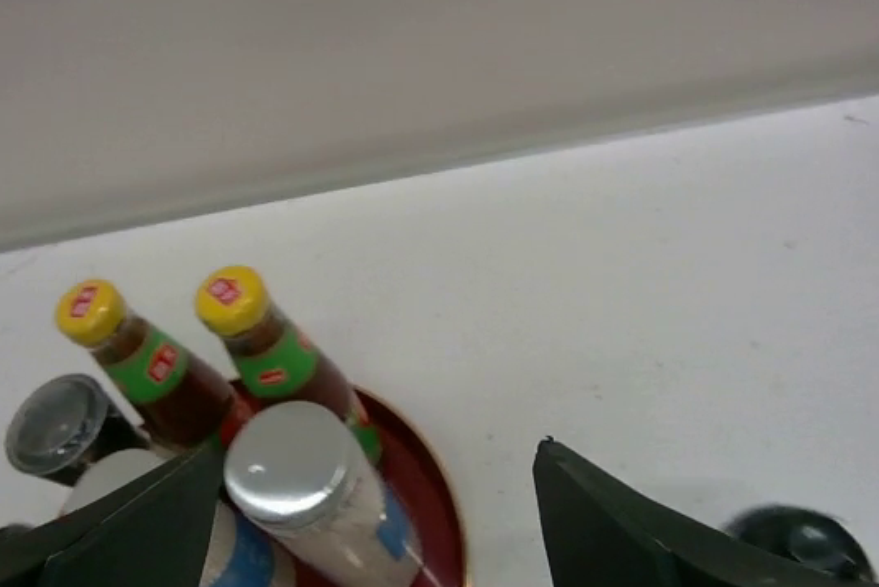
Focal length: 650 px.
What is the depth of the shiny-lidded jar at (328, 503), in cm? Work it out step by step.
Real size ≈ 5.4 cm
Edge pixels: (286, 547), (368, 464)
Apparent size = √((368 - 286)² + (547 - 464)²) = 117 px
Distance from the camera = focal length · real size / apparent size = 650 · 5.4 / 117 = 30.0 cm
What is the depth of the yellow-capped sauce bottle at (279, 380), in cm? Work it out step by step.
Real size ≈ 4.0 cm
Edge pixels: (258, 399), (317, 347)
Apparent size = √((317 - 258)² + (399 - 347)²) = 79 px
Distance from the camera = focal length · real size / apparent size = 650 · 4.0 / 79 = 32.9 cm
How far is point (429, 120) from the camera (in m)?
0.585
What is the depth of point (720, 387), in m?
0.411
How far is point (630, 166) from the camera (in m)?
0.530
